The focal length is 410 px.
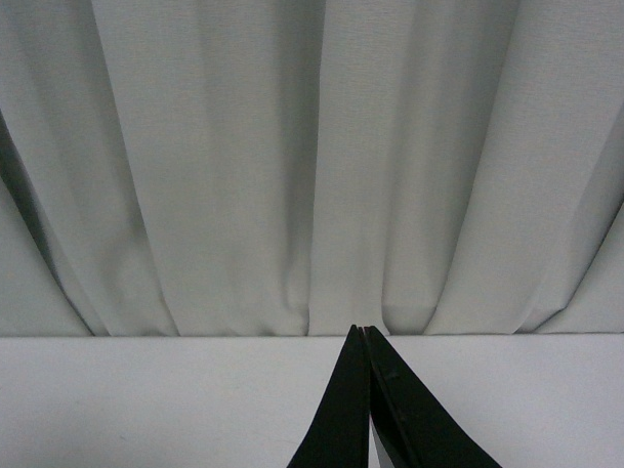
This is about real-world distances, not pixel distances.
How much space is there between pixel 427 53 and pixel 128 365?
15.92 inches

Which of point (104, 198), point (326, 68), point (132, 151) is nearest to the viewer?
point (326, 68)

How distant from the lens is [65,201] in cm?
33.4

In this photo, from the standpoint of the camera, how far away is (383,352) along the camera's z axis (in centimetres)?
8.6

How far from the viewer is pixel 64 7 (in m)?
0.259

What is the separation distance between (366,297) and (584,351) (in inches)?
10.14

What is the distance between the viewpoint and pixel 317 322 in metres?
0.432

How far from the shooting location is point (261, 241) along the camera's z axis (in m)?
0.352

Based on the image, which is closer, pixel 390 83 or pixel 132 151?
pixel 390 83

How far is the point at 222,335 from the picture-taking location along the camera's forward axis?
455 millimetres

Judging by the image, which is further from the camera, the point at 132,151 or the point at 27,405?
the point at 27,405

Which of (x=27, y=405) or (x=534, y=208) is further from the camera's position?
(x=27, y=405)

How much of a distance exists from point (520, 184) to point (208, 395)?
335 mm

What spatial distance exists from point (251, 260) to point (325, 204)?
95 millimetres

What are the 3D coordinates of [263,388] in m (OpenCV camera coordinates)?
(-0.048, 0.154, 0.402)

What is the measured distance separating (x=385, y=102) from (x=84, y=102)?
0.702 feet

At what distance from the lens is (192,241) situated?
0.350 meters

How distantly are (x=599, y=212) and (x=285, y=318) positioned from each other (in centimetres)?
30.7

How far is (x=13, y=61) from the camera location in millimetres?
270

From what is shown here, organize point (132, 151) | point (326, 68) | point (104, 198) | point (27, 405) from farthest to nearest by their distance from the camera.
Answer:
point (27, 405) > point (104, 198) > point (132, 151) > point (326, 68)

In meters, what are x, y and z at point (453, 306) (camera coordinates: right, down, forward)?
(0.142, 0.073, 0.407)

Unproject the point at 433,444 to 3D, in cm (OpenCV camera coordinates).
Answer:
(1.9, 3.3, 6.3)

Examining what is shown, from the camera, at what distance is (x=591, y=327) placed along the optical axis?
443 millimetres
